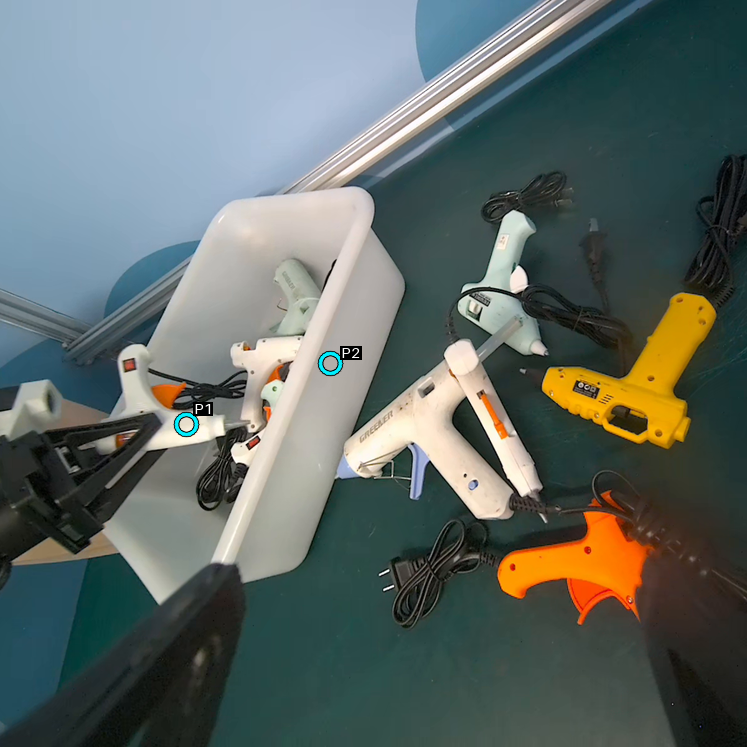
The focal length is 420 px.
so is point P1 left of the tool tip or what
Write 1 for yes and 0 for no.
1
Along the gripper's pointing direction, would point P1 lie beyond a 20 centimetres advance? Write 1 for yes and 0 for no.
1
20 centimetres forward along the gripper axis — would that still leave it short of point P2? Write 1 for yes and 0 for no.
1
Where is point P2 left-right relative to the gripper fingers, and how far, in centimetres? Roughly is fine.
Left 10 centimetres
